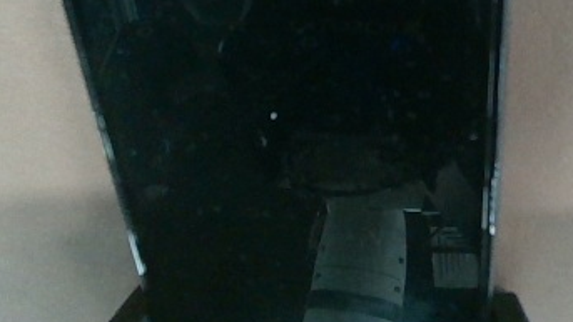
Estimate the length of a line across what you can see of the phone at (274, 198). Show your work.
Physical size ≈ 7.0 cm
Edges: (121, 198), (495, 198)
Size in pixels = 495 − 121 = 374 px
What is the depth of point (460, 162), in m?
0.116
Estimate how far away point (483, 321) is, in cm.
13.0
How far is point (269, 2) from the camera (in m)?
0.104
